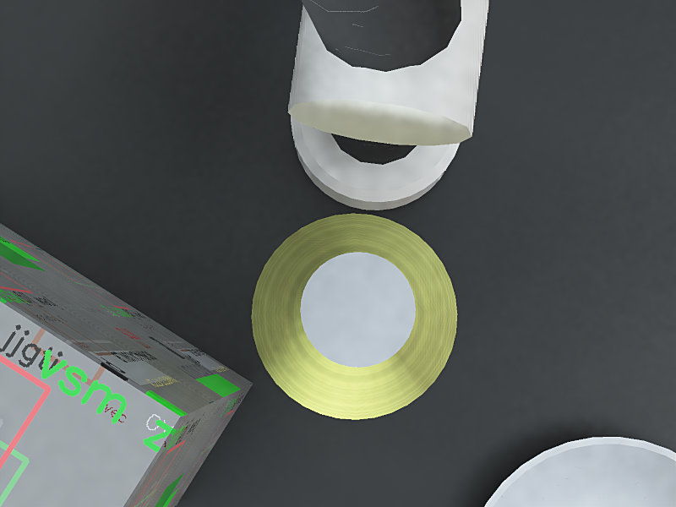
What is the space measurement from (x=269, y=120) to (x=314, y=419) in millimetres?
136

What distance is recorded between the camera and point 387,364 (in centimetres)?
29.8

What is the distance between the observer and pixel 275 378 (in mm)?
326

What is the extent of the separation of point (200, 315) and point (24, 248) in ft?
0.279

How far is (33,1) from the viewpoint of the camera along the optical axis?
47.7 centimetres

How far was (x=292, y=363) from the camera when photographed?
311mm

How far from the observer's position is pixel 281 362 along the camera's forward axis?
31.7 cm

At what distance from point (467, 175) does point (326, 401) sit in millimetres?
183

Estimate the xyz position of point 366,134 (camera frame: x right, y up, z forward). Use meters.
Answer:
(0.009, 0.038, 0.333)

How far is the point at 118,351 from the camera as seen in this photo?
0.296 meters

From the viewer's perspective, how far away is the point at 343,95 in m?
0.290

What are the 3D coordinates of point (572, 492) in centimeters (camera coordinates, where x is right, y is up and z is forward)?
(10.2, -10.4, 45.3)

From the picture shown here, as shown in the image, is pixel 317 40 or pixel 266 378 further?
pixel 266 378

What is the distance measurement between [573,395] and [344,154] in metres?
0.149

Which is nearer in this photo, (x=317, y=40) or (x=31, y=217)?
(x=317, y=40)

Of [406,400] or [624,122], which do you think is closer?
[406,400]

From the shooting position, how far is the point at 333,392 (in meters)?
0.311

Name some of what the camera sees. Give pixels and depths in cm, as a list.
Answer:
- bottle (354,316): 27.0 cm
